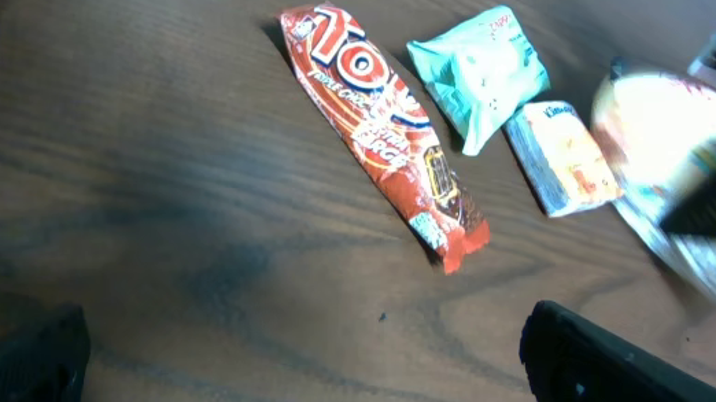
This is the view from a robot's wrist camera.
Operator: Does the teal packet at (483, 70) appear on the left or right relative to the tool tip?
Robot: right
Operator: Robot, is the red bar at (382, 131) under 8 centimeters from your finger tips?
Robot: no
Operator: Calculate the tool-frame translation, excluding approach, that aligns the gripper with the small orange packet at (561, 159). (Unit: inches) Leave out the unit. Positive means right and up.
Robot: (+6.7, -1.8)
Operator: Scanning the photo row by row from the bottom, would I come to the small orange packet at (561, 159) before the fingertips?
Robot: no
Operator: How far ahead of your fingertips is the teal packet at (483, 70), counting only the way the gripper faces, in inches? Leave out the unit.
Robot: 8.3
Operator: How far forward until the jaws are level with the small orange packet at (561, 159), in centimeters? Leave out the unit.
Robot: 18.7
